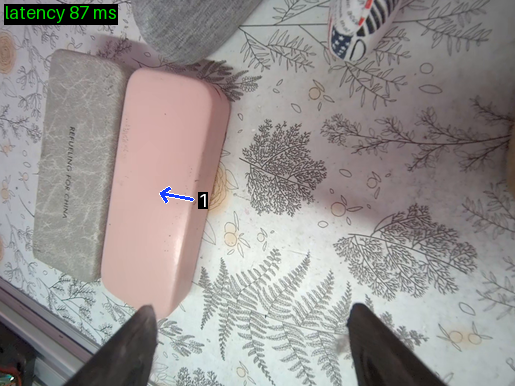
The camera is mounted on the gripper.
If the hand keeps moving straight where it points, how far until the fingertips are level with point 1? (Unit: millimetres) about 87 mm
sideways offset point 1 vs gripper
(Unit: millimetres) left by 64 mm
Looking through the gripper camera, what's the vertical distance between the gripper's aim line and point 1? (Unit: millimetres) up by 5 mm
